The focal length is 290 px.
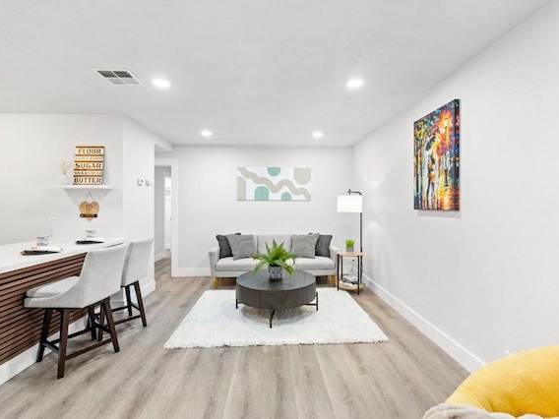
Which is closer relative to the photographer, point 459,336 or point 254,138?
point 459,336

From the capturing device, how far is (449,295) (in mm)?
2642

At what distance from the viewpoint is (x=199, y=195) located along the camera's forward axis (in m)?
5.62

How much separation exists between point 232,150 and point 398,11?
4.20 meters

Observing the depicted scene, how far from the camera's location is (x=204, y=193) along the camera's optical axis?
563 centimetres

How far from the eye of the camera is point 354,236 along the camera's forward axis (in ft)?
18.2

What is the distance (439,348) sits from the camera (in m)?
2.72

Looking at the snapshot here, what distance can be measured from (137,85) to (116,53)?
1.95 feet

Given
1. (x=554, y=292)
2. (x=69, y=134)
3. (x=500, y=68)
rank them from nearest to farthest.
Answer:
(x=554, y=292), (x=500, y=68), (x=69, y=134)

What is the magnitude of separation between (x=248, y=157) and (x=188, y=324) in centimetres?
333

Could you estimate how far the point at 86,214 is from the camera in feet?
12.4

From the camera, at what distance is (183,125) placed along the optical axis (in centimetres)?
428

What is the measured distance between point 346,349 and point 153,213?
3559mm

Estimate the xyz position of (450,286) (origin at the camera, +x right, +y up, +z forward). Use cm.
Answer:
(155, -70, 263)

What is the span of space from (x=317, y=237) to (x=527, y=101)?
3733mm

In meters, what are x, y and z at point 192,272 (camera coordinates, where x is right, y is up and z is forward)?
(-1.67, -1.22, 5.56)

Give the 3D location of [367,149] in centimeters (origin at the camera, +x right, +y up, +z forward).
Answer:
(148, 100, 487)

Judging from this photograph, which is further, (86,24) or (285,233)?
(285,233)

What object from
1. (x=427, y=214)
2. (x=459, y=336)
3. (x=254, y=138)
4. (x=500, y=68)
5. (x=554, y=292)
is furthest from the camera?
(x=254, y=138)

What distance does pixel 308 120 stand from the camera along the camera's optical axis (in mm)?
4014

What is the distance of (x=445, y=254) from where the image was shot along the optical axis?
2.71m

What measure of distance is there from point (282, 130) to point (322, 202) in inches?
71.8

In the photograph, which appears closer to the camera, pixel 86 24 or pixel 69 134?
pixel 86 24
